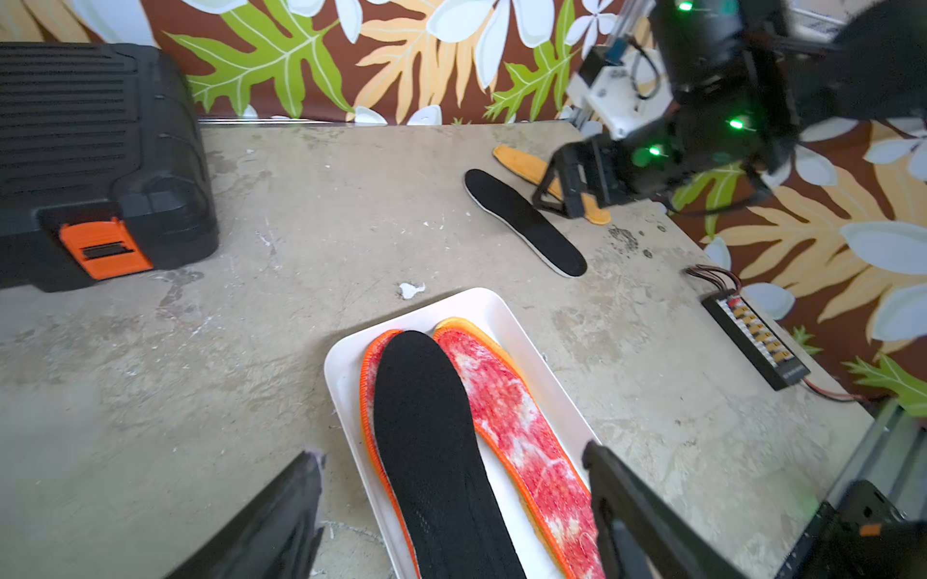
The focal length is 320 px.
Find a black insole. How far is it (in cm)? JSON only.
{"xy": [423, 419], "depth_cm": 26.3}
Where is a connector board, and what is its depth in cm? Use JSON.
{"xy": [777, 363], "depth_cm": 43.6}
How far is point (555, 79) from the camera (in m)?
0.71
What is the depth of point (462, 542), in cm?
22.4
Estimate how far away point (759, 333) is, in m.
0.46
